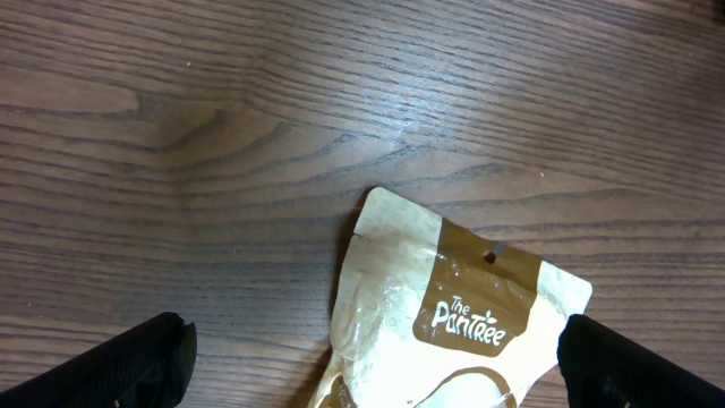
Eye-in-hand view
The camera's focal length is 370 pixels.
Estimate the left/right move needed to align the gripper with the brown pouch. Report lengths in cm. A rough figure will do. 5 right
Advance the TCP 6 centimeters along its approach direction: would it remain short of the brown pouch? yes
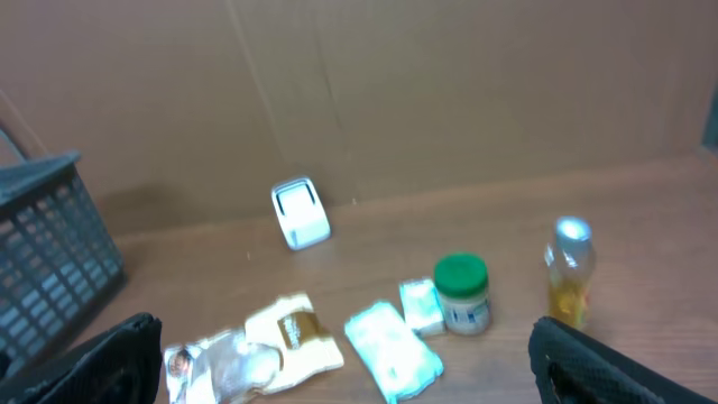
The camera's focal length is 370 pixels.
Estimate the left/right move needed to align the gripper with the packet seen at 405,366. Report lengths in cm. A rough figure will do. 6 right
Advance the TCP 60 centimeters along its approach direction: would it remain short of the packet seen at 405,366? no
